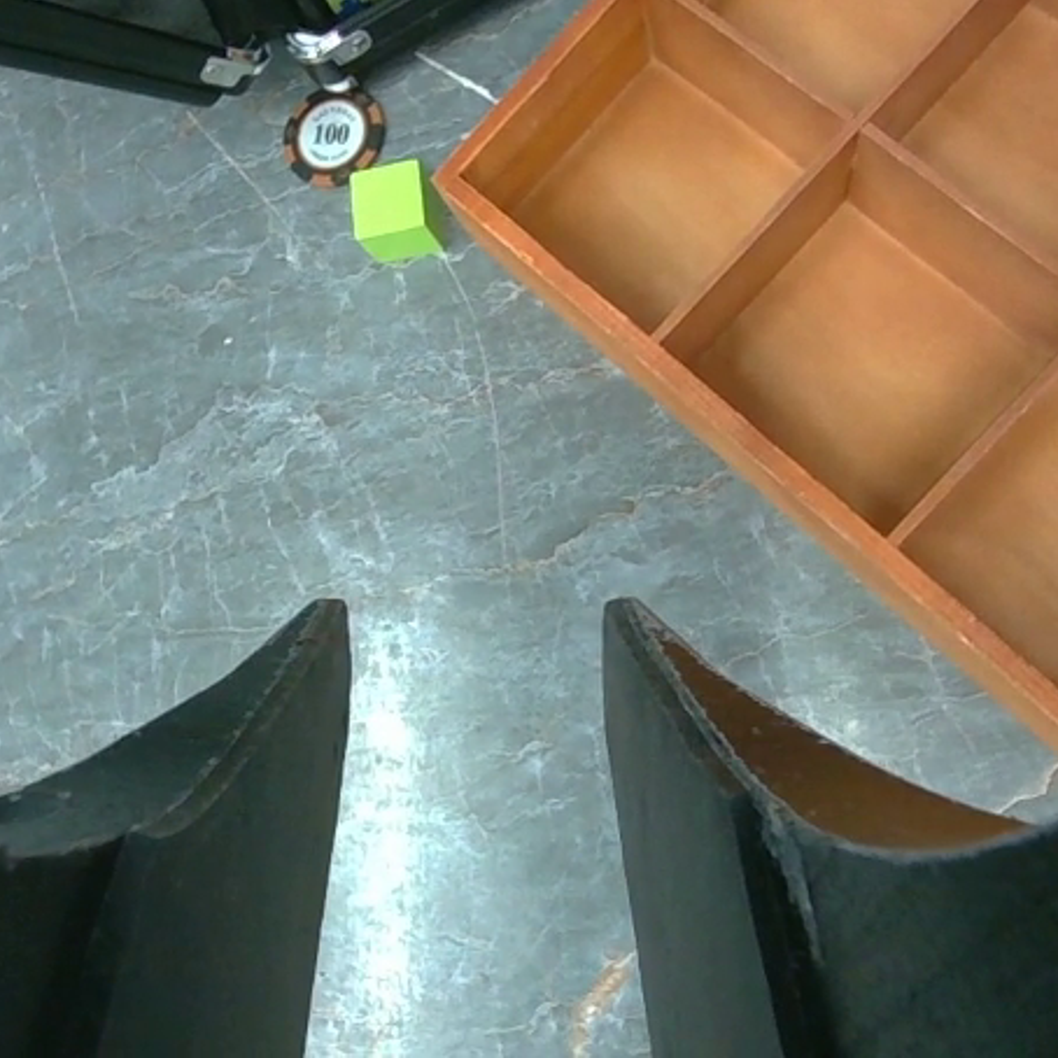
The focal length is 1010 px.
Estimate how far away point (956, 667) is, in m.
0.298
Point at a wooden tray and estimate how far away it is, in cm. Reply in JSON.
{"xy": [774, 136], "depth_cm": 32.6}
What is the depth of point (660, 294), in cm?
33.3
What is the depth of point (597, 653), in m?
0.325
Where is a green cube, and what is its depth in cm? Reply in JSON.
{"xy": [397, 236], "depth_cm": 34.2}
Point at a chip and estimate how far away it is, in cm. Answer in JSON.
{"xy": [334, 131], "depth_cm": 37.4}
